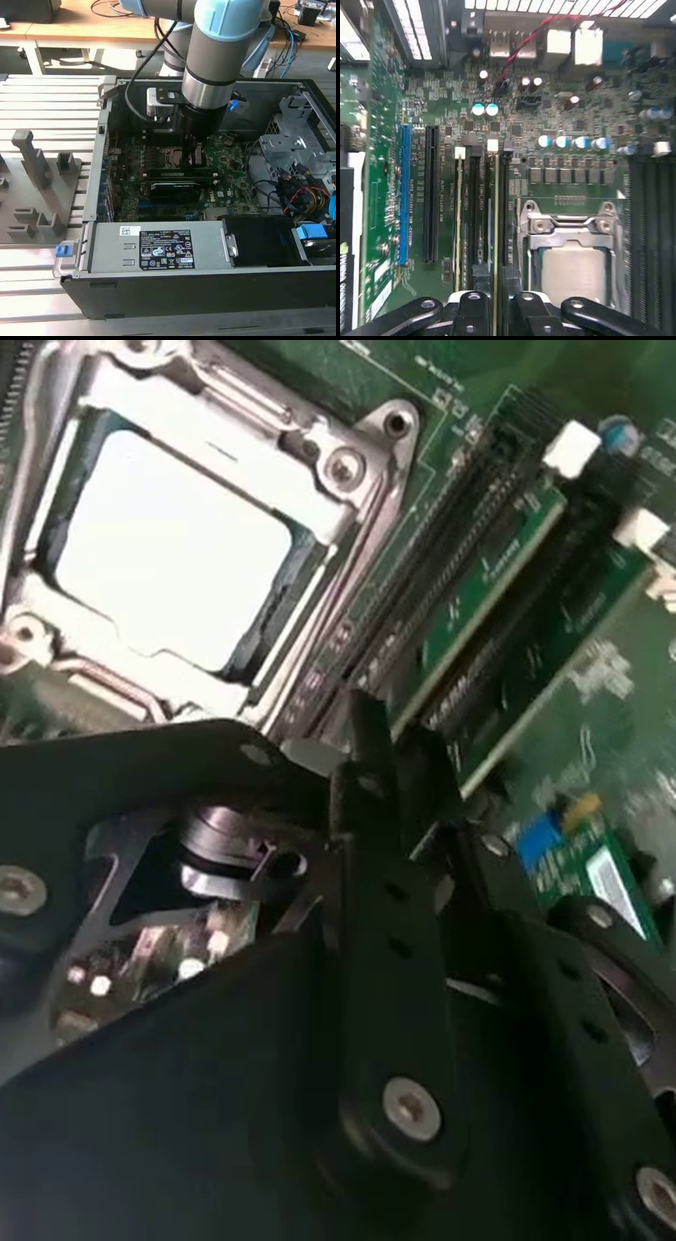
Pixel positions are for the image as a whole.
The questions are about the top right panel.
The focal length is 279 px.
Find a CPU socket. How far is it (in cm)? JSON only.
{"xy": [574, 269], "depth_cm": 18.5}
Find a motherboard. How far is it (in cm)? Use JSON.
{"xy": [535, 134], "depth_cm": 19.6}
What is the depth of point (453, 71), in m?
0.195
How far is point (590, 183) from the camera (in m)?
0.194
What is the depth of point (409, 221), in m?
0.188
